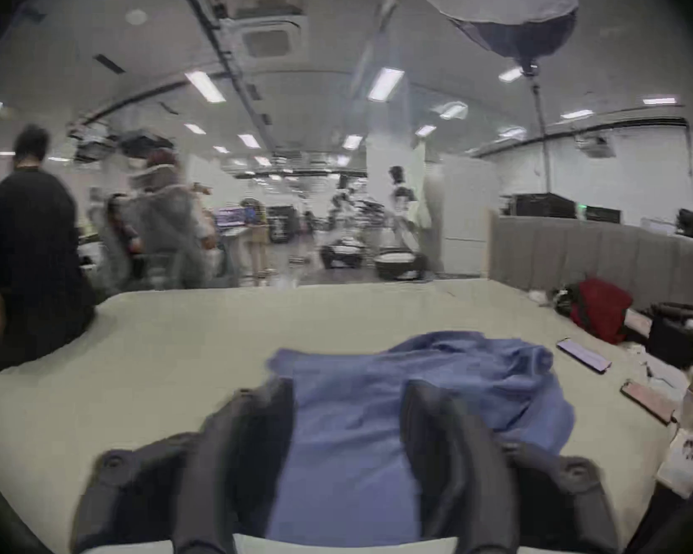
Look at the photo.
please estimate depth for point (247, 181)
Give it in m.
6.73 m

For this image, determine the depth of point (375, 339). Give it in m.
0.54 m

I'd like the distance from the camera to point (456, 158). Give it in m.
2.79 m

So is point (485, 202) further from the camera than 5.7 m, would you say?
No

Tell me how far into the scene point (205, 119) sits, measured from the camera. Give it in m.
5.09 m

